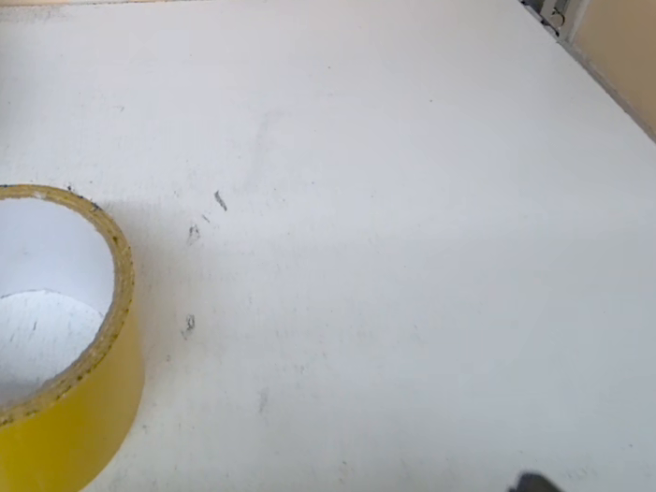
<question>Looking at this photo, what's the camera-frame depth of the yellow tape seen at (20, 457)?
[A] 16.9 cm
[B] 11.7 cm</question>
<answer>A</answer>
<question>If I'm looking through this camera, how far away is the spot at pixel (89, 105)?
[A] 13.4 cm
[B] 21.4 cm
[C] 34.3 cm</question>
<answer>C</answer>
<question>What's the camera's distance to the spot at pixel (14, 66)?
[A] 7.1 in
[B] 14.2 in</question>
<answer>B</answer>
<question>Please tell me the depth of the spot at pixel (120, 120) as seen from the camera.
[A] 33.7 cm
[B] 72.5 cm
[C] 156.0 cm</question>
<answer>A</answer>
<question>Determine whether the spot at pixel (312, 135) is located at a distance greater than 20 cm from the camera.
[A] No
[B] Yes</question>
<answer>B</answer>
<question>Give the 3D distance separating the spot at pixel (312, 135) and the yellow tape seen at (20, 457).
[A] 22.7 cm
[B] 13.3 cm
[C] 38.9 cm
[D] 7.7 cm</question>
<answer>A</answer>
